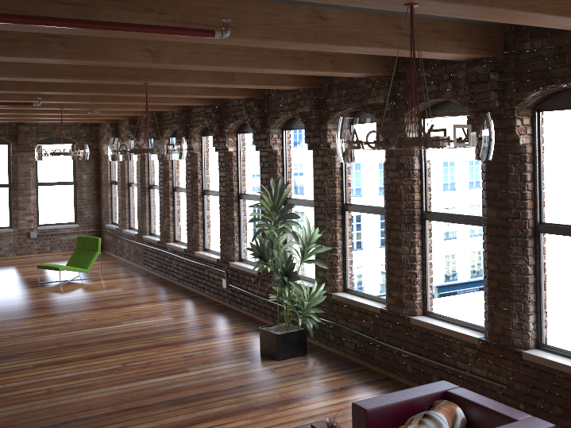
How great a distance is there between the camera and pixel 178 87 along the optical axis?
8.96 meters

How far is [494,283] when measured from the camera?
239 inches

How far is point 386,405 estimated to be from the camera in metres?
5.01

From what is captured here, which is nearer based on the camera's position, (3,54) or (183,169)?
(3,54)

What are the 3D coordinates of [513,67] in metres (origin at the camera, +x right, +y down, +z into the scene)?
(1.87, -1.20, 5.63)

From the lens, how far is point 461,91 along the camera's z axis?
6186mm

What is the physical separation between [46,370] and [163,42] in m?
4.23

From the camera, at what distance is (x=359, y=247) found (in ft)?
26.8

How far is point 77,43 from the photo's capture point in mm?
5496

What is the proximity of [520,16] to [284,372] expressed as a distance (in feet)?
16.3

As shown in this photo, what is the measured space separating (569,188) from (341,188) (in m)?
3.27

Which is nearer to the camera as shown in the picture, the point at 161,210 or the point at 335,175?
the point at 335,175

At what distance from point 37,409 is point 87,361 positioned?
1494 millimetres

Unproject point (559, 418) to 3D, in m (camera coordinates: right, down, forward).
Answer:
(2.14, 1.59, 5.57)

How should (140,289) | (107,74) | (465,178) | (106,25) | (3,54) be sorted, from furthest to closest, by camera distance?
1. (140,289)
2. (107,74)
3. (465,178)
4. (3,54)
5. (106,25)

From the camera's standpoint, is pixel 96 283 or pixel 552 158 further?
pixel 96 283

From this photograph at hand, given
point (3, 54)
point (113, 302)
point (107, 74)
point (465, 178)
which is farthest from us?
point (113, 302)

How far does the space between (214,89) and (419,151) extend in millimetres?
6331

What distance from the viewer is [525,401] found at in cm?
587

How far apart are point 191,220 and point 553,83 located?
804 centimetres

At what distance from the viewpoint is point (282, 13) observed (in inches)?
185

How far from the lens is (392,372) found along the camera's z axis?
747 cm

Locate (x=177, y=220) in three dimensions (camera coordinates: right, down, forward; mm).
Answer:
(-2033, 109, 13449)
